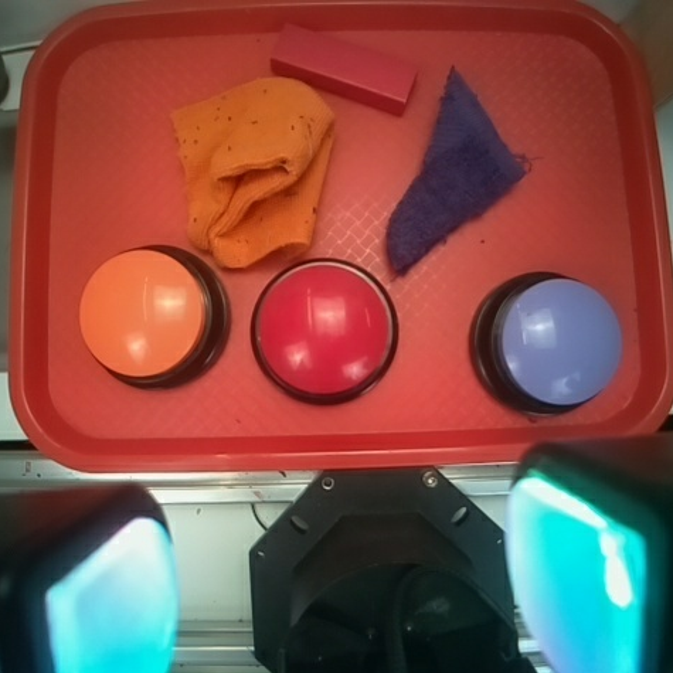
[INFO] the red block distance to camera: 0.31 m.
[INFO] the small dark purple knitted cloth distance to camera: 0.31 m.
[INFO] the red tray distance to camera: 0.30 m.
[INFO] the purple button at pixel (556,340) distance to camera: 0.27 m.
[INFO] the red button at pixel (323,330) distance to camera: 0.28 m.
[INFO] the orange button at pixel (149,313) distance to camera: 0.27 m.
